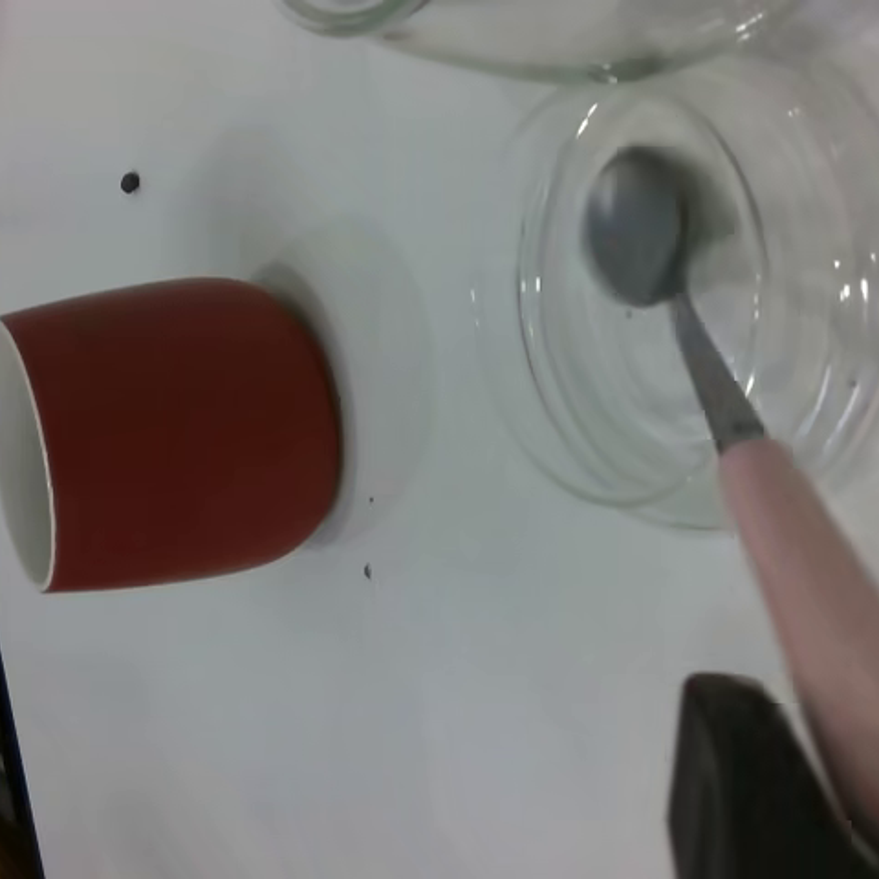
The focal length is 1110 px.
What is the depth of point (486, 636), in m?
0.29
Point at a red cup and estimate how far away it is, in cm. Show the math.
Position in the image: (165, 412)
Opposite edges: (143, 285), (184, 577)
Apparent size = √((184 - 143)² + (577 - 285)²) = 295 px
Actual size ≈ 8.7 cm
Depth = focal length · actual size / apparent size = 1110 · 8.7 / 295 = 32.7 cm
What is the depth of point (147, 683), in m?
0.56
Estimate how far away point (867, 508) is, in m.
0.18
